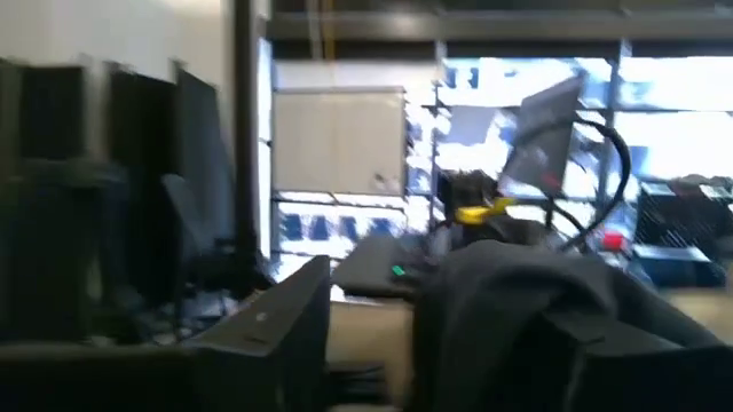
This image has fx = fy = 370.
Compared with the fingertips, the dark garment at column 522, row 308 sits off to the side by 0.8 inches right.
